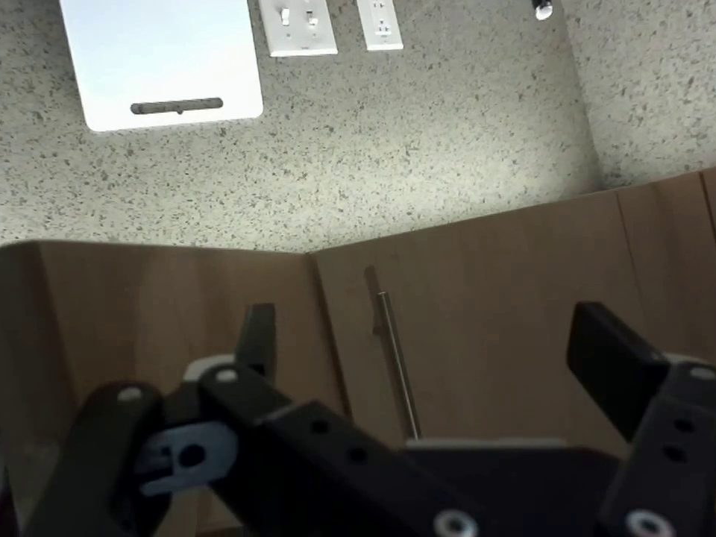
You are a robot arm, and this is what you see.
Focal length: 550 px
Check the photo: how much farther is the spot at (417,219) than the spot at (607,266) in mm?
243 mm
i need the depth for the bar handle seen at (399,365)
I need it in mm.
533 mm
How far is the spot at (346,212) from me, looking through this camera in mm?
856 mm
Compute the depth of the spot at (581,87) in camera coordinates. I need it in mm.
1115 mm
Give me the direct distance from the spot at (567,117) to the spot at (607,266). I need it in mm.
522 mm
